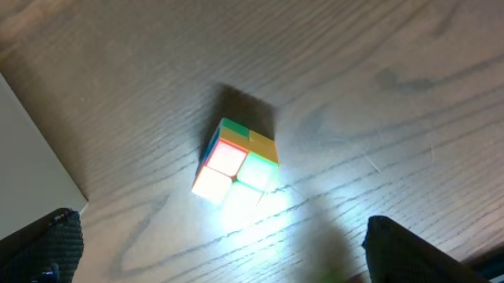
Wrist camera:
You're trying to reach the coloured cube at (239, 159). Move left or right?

right

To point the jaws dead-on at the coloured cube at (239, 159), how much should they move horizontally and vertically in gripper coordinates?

right: 0.013 m and down: 0.072 m

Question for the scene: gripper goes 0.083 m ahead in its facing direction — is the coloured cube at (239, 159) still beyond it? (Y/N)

Y

